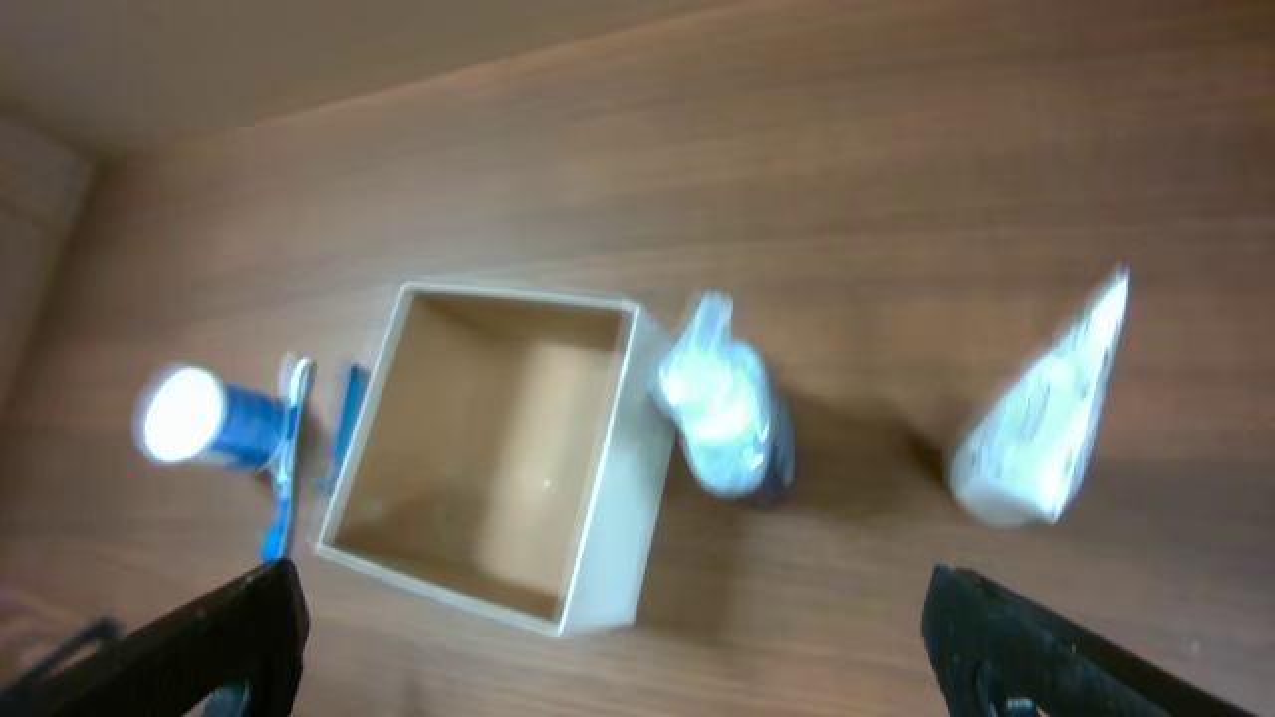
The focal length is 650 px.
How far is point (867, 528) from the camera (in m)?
0.388
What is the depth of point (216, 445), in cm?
53.3
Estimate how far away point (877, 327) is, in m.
0.424
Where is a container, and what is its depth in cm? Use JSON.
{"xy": [493, 508], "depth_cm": 48.3}
